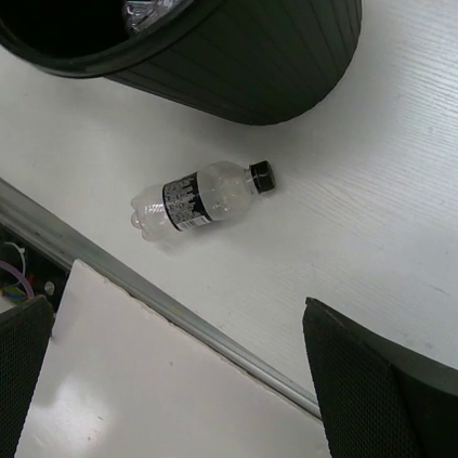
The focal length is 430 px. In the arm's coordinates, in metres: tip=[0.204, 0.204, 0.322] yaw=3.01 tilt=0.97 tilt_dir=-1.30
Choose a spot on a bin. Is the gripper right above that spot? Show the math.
Bin: at (243, 55)
Spot straight below the gripper: (344, 265)
Gap right in the picture: about -0.027 m
Gap up in the picture: about 0.138 m
Picture right, in the arm's axes = (cos(yaw), sin(yaw)) = (cos(3.01), sin(3.01)) = (-0.991, 0.131)
Picture up, in the arm's axes = (-sin(yaw), cos(yaw)) = (-0.131, -0.991)
Move = gap right * picture right + gap up * picture up = -0.027 * (-0.991, 0.131) + 0.138 * (-0.131, -0.991) = (0.009, -0.140) m
Goal = tip + move = (0.204, 0.204) + (0.009, -0.140) = (0.213, 0.064) m
Length of the move = sqrt(0.009^2 + (-0.140)^2) = 0.140 m
Lined up (within 0.02 m)? 0.140 >= 0.02, so no
